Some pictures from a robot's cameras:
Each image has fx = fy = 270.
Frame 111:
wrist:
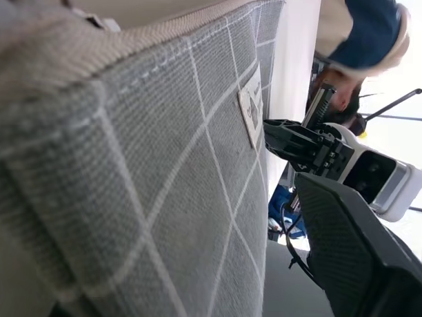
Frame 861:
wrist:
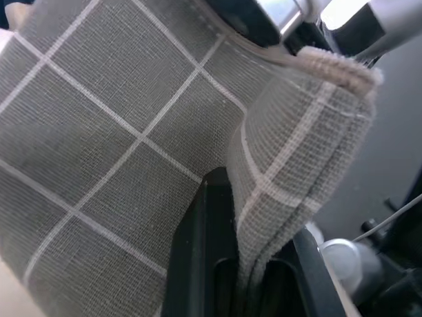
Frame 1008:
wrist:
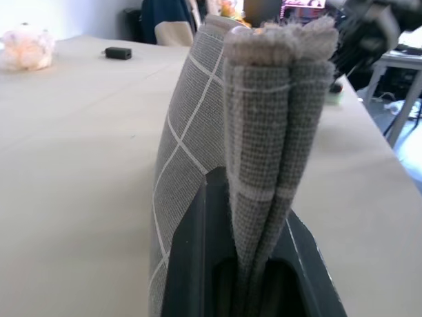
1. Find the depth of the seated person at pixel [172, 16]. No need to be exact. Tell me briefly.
90 cm, roughly.
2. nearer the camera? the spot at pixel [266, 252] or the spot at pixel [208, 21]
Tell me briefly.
The spot at pixel [266, 252] is in front.
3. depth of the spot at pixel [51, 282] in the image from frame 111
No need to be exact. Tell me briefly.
The spot at pixel [51, 282] in the image from frame 111 sits about 6 cm away.
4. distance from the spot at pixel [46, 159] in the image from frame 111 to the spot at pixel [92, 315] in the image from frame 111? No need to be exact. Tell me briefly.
It comes to 4 cm.
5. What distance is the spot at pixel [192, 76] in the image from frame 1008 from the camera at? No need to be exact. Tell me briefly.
Estimated at 12 cm.
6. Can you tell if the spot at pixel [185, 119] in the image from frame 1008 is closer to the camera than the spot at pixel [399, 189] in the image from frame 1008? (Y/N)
Y
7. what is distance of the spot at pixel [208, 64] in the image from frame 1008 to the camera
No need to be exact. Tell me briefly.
Close to 12 cm.
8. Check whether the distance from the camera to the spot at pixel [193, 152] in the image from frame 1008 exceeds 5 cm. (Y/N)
Y
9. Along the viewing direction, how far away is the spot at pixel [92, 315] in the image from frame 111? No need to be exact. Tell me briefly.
6 cm from the camera.
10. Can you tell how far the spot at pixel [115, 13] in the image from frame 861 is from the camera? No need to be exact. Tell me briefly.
It's 9 cm away.
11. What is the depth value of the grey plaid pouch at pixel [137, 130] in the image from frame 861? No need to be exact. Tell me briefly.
Close to 9 cm.
